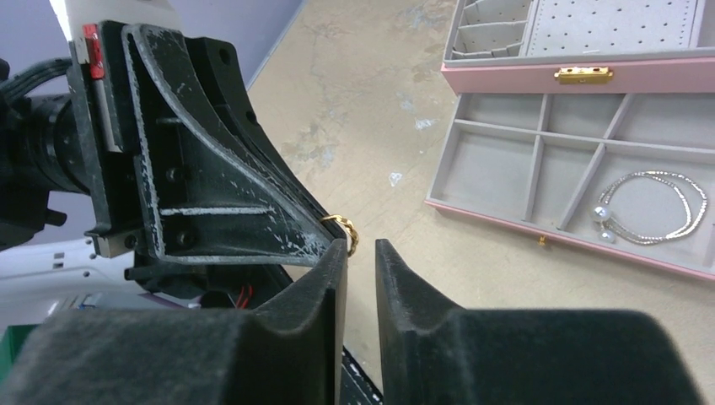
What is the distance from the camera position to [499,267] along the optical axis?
33.8 centimetres

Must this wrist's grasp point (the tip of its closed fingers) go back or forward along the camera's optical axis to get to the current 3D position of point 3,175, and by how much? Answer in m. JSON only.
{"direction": "forward", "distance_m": 0.047}

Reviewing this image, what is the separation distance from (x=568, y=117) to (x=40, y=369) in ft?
1.231

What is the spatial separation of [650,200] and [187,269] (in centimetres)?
42.5

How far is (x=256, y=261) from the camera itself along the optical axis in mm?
161

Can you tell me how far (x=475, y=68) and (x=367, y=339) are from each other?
0.287m

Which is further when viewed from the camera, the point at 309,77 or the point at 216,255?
the point at 309,77

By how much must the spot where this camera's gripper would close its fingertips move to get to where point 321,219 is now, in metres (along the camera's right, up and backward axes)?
(-0.017, 0.010, -0.008)

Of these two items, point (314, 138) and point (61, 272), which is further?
point (314, 138)

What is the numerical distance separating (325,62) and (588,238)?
41.0 centimetres

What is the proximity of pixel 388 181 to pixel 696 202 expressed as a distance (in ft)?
0.885

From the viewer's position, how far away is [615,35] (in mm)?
262

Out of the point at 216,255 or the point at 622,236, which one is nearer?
the point at 216,255

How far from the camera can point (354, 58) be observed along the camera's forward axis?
0.498 meters

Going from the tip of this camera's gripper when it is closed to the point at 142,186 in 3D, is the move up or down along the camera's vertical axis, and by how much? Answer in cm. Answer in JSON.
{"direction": "up", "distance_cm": 2.5}

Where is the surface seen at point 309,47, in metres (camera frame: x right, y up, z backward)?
(-0.084, 0.244, -0.553)

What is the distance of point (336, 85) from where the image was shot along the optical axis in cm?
50.2

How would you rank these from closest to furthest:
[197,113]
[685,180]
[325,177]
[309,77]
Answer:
[197,113], [685,180], [325,177], [309,77]

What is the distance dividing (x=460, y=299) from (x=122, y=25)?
321 millimetres

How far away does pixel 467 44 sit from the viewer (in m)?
0.336

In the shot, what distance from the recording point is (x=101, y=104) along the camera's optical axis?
5.88 inches

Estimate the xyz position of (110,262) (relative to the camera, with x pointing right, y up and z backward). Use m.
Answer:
(-0.258, -0.055, -0.368)

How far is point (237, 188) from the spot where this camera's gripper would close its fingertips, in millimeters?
59

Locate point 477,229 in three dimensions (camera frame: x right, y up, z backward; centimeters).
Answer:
(11.0, -2.1, -35.6)

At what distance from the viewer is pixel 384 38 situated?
0.477 meters

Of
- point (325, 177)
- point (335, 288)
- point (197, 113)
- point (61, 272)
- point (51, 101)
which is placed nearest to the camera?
point (335, 288)

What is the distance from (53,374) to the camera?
3.0 centimetres
